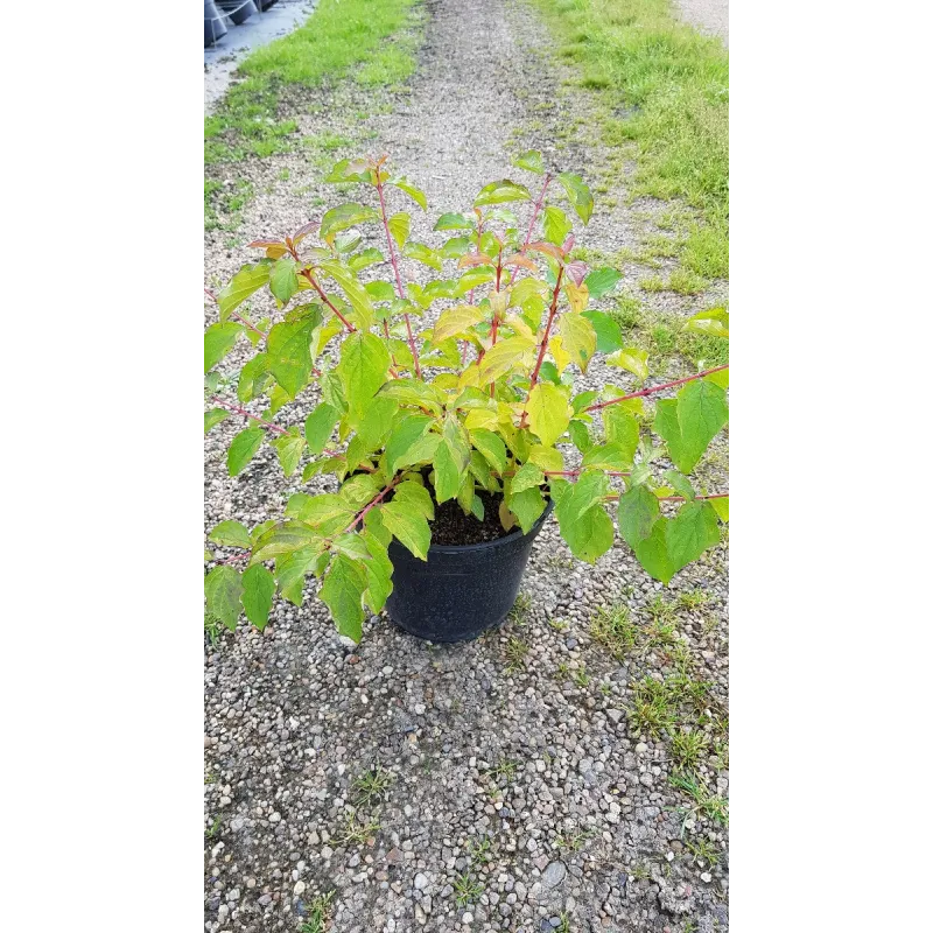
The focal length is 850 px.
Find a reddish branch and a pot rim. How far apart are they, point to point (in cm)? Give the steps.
Reddish branch: pixel (397, 280), depth: about 124.5 cm
Pot rim: pixel (497, 540), depth: about 125.5 cm
Offset across the image: about 41.0 cm
Depth offset = 125.5 - 124.5 = 1.0 cm
Total distance = sqrt(offset across the image^2 + depth offset^2) = sqrt(41.0^2 + 1.0^2) = 41.0 cm
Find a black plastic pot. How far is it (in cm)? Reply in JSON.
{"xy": [458, 586], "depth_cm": 134.0}
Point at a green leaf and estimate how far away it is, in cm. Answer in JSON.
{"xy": [691, 421], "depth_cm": 91.7}
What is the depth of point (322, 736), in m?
1.380
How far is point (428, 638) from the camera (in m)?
1.490
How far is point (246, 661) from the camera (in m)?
1.490
